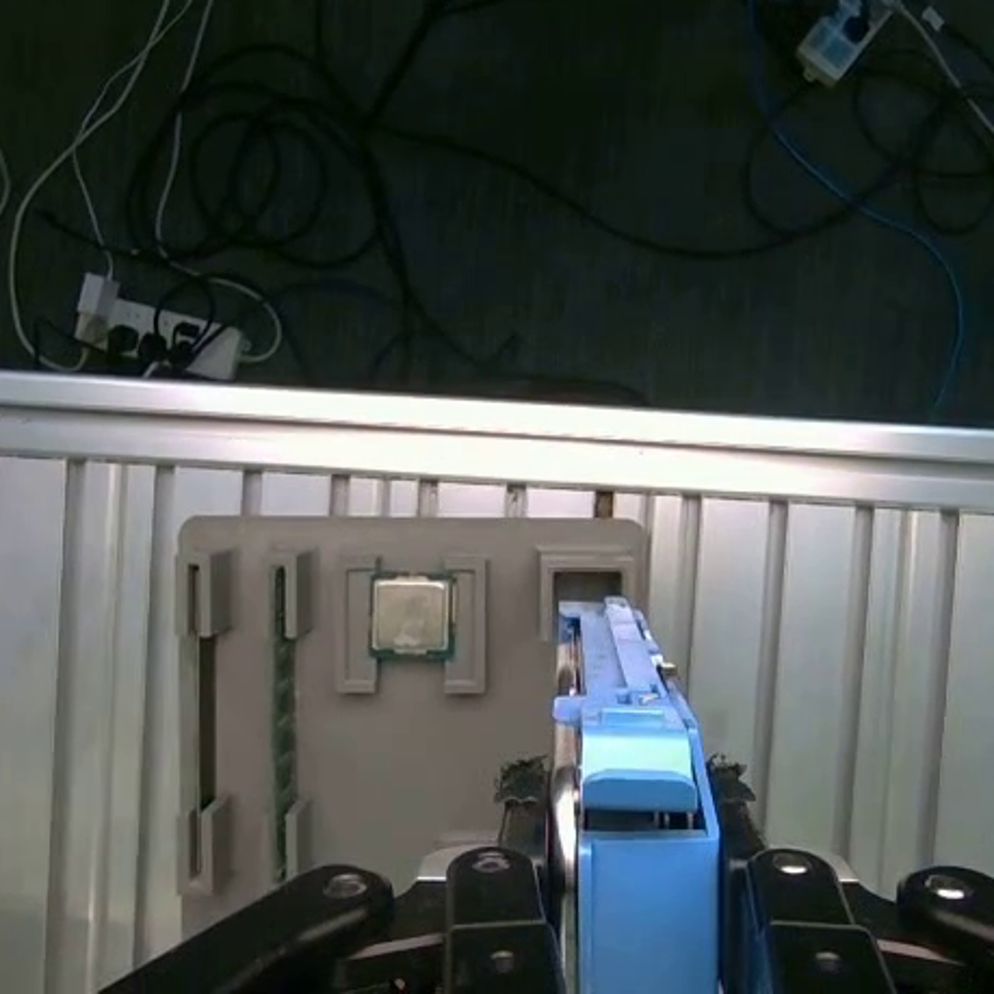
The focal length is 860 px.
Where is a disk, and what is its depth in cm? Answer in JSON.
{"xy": [613, 657], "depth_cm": 18.6}
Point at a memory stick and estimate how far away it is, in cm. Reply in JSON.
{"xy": [280, 713], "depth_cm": 36.2}
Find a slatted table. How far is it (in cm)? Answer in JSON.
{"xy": [956, 672], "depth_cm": 39.4}
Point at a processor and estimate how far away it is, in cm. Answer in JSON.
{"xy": [410, 616], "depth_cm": 36.7}
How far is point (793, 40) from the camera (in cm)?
120.6
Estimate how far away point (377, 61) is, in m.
1.20
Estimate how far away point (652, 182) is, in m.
1.21
